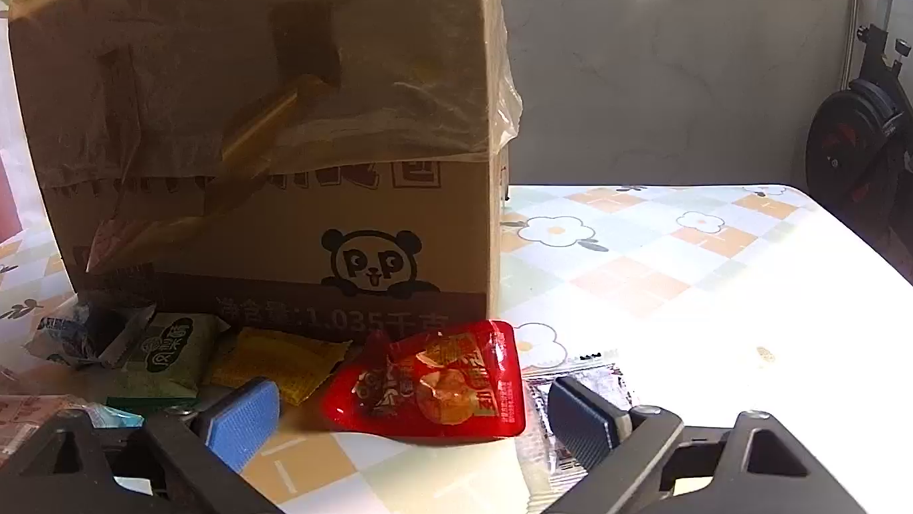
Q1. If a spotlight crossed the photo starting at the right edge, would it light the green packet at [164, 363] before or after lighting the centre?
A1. after

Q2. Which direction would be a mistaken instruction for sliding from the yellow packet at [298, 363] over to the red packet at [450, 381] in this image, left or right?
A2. left

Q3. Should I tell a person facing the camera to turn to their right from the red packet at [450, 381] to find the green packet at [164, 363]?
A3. yes

